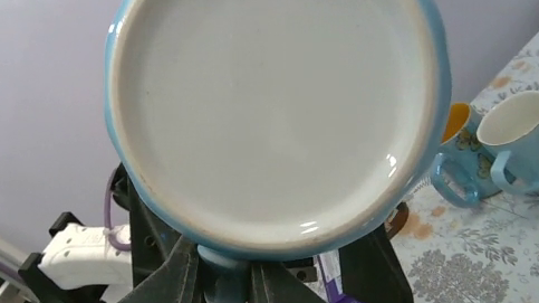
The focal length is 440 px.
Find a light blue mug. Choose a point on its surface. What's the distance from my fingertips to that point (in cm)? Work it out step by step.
Where the fingertips would meet: at (228, 238), depth ≈ 14.9 cm
Light blue mug: at (538, 132), depth ≈ 46.5 cm
Forward = object depth - fingertip depth = 46.5 - 14.9 = 31.6 cm
Right of the fingertips ≈ 32.9 cm
Down from the fingertips ≈ -7.2 cm
Straight-line distance = √(forward² + right² + down²) = √(31.6² + 32.9² + (-7.2)²) = 46.2 cm
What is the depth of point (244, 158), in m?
0.10
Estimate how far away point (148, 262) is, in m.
0.40
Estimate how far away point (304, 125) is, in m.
0.09
